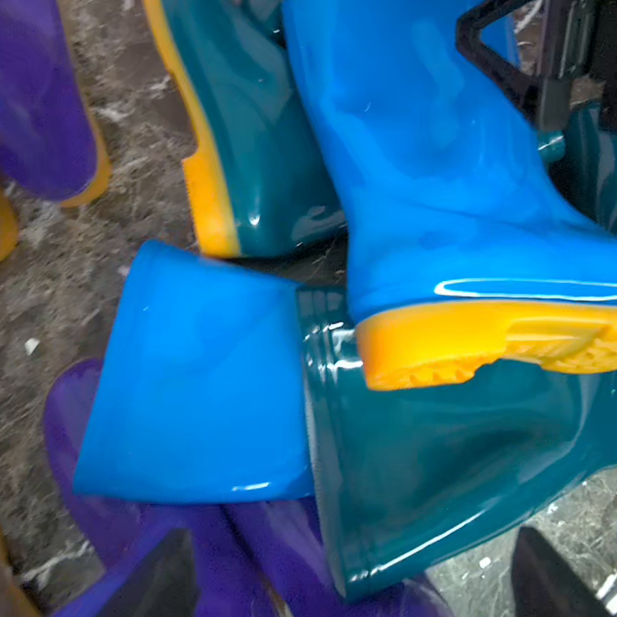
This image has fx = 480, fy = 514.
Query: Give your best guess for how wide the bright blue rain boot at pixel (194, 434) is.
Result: ~12.5 cm.
